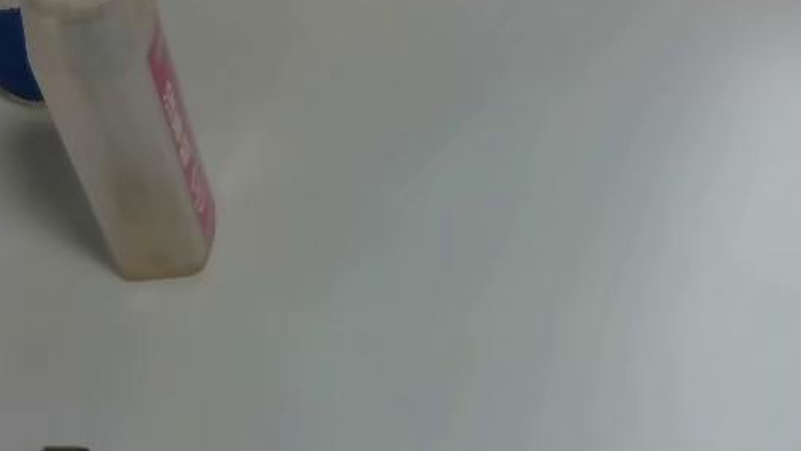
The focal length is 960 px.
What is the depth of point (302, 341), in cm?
39.8
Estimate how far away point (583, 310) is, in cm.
41.3
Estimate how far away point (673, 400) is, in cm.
38.8
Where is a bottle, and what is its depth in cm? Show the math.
Pixel: (116, 109)
Edges: (49, 107), (174, 72)
Size in the image = sqrt((174 - 49)^2 + (107 - 72)^2) = 130 px
Physical size ≈ 4.5 cm
Depth = focal length * physical size / size in the image = 960 * 4.5 / 130 = 33.2 cm
